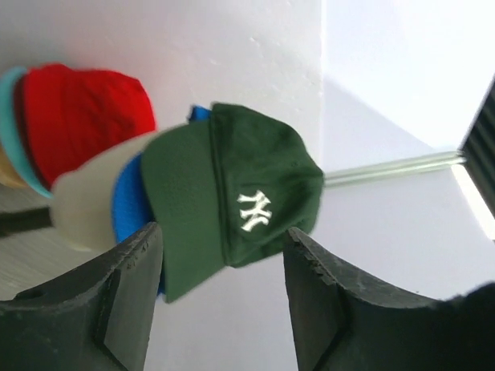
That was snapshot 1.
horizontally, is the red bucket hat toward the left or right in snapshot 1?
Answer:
Left
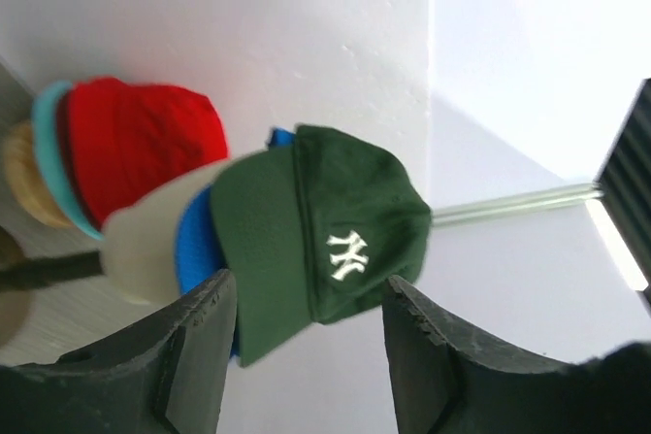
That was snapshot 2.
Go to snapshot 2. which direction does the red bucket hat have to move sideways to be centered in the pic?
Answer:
Right
